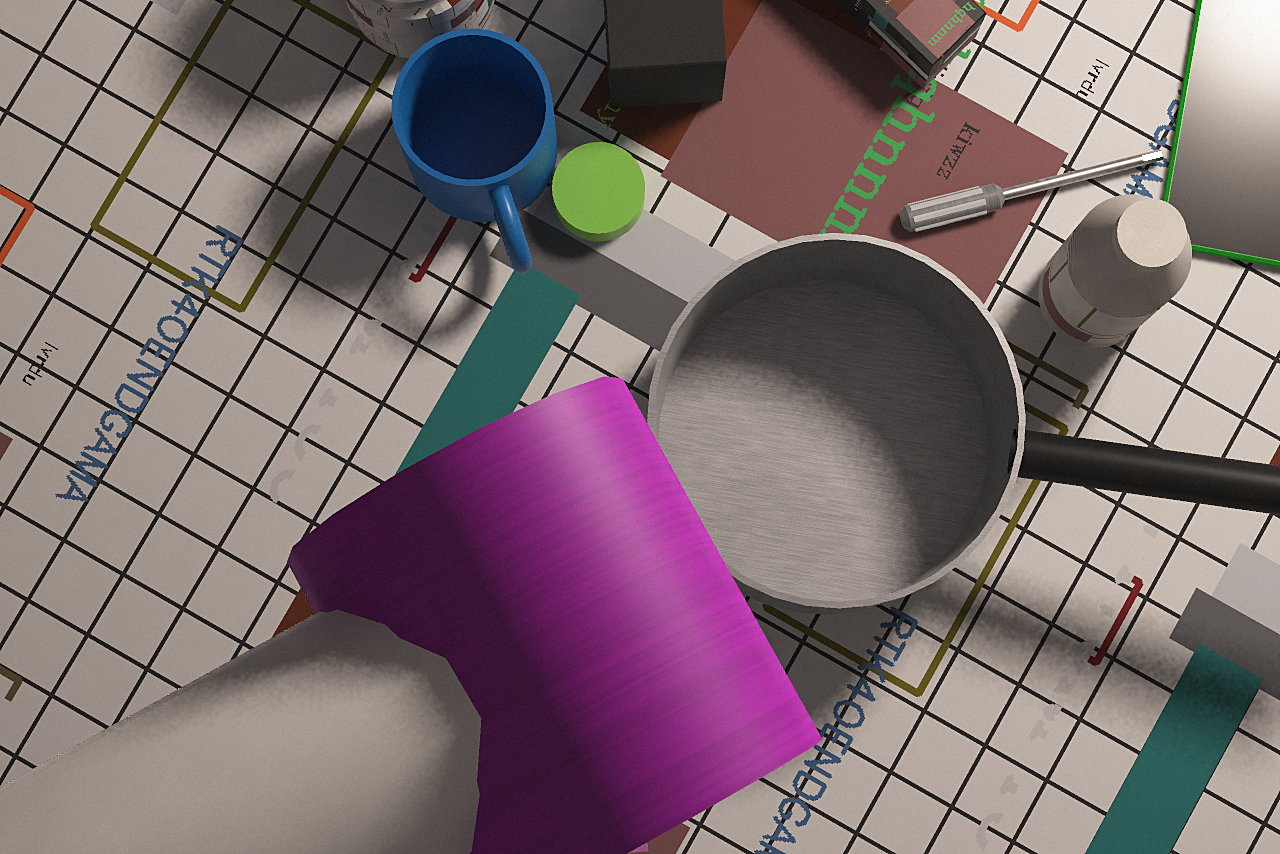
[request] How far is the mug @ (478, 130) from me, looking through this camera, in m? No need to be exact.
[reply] Approximately 1.4 metres.
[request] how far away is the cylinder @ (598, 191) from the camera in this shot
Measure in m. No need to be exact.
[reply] Approximately 1.3 metres.
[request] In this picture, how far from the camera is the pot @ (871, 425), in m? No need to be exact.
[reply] Approximately 1.3 metres.
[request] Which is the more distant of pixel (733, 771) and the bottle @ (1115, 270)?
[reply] The bottle @ (1115, 270).
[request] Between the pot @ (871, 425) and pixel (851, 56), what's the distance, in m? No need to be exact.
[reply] Approximately 0.2 metres.
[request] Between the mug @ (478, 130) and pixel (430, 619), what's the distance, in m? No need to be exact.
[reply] Approximately 0.7 metres.
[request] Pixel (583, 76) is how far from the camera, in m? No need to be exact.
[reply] Approximately 1.4 metres.
